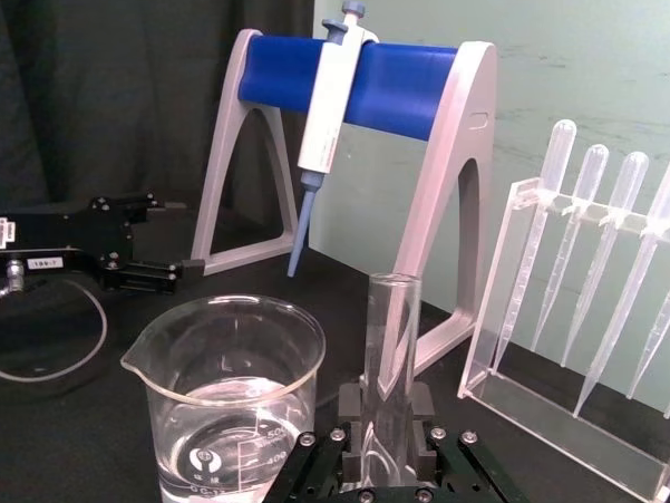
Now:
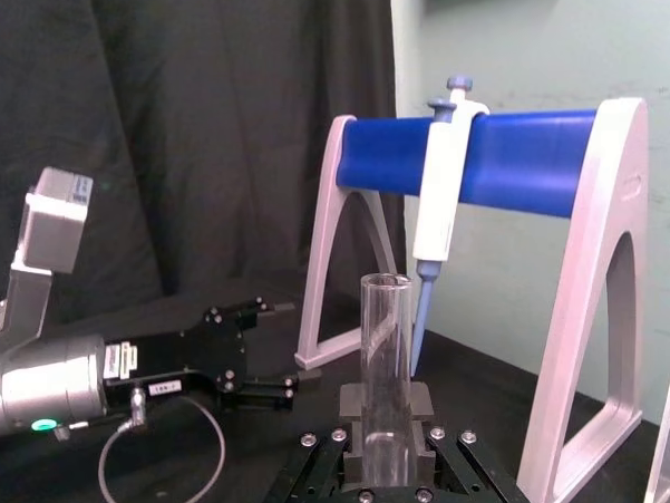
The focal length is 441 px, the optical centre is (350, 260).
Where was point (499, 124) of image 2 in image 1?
[384, 52]
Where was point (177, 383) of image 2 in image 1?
[59, 259]
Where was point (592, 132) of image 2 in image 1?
[452, 67]
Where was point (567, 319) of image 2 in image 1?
[416, 225]
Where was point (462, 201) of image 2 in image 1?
[346, 121]
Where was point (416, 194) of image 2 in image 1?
[306, 110]
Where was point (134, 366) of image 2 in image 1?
[11, 239]
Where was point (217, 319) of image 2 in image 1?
[105, 207]
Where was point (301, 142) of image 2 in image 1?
[211, 57]
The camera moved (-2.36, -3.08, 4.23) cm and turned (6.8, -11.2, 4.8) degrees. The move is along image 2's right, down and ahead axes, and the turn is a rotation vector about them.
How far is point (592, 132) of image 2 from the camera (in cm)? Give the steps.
Same point in image 1: (452, 67)
Lens distortion: small
Without the rotation = (452, 67) rotated by (-6.8, 11.2, -4.8) degrees = (526, 105)
Disparity in x = 526 - 592 = -66 px
Pixels from centre = 526 - 350 = 176 px
Depth = (focal length * move right - pixels from centre * move ahead) / disparity = (441 * (-2.36) - 176 * 4.23) / (-66) = (-1040.76 - 744.48) / (-66) = -1785.24 / (-66) = 27.0 cm
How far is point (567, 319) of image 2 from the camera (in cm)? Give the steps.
Same point in image 1: (416, 225)
Lens distortion: small
Without the rotation = (416, 225) rotated by (-6.8, 11.2, -4.8) degrees = (506, 268)
Disparity in x = 506 - 567 = -61 px
Pixels from centre = 506 - 350 = 156 px
Depth = (focal length * move right - pixels from centre * move ahead) / disparity = (441 * (-2.36) - 156 * 4.23) / (-61) = (-1040.76 - 659.88) / (-61) = -1700.64 / (-61) = 27.9 cm
